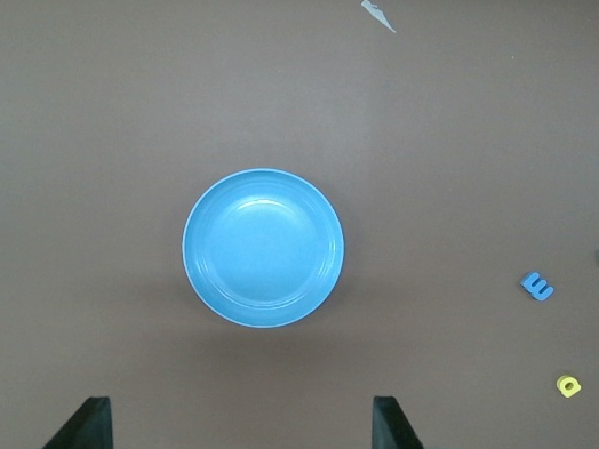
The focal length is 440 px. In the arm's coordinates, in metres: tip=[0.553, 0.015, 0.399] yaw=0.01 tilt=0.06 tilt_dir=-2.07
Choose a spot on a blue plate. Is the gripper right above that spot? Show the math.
Blue plate: pixel (263, 248)
Going straight down, the gripper lands at: (271, 245)
Gap right in the image ≈ -0.011 m
Gap up in the image ≈ -0.004 m
Image right, in the arm's axes = (cos(yaw), sin(yaw)) = (cos(0.01), sin(0.01)) = (1.000, 0.010)
Image up, in the arm's axes = (-sin(yaw), cos(yaw)) = (-0.010, 1.000)
Move = gap right * image right + gap up * image up = -0.011 * (1.000, 0.010) + (-0.004) * (-0.010, 1.000) = (-0.011, -0.004) m
Goal = tip + move = (0.553, 0.015) + (-0.011, -0.004) = (0.542, 0.011) m
Length of the move = sqrt((-0.011)^2 + (-0.004)^2) = 0.012 m
Lined up (within 0.02 m)? 0.012 < 0.02, so yes
